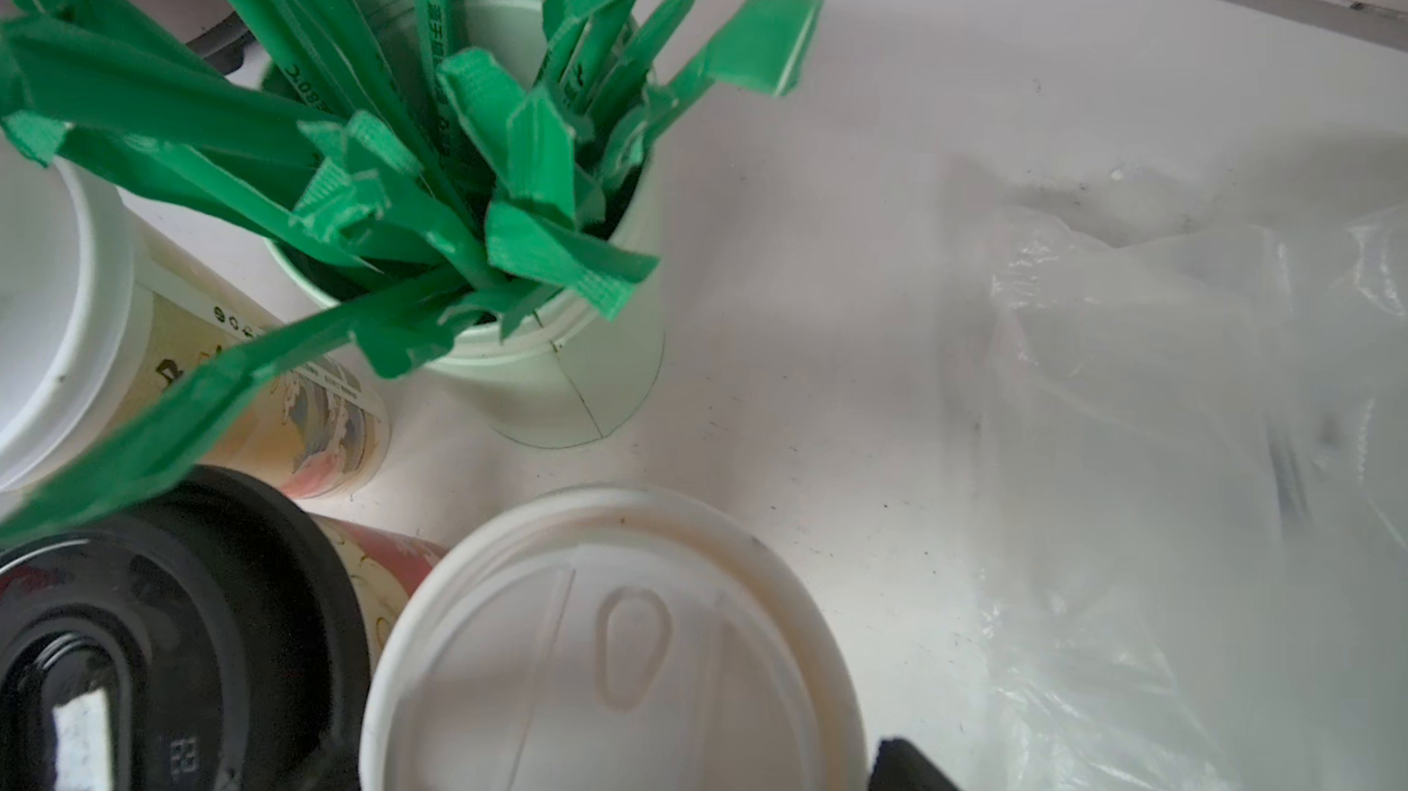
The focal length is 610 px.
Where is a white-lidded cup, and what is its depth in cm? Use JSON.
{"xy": [616, 742], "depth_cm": 9.6}
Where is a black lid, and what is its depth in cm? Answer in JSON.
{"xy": [126, 693], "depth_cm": 10.4}
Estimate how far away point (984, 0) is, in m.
0.314
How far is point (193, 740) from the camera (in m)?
0.103
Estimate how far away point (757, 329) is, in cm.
29.3
